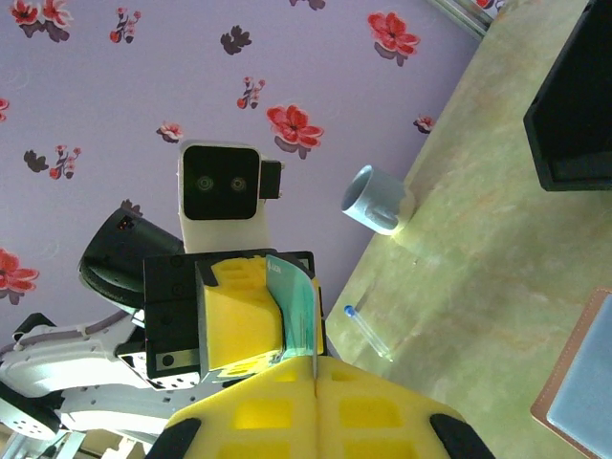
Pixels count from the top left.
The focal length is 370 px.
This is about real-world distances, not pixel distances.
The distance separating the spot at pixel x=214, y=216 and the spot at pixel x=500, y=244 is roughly 0.305 metres.
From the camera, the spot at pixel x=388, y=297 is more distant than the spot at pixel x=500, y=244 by 0.150 metres.
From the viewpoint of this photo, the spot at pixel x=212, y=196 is 0.202 metres away.
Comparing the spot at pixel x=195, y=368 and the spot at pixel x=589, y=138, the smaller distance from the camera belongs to the spot at pixel x=195, y=368.
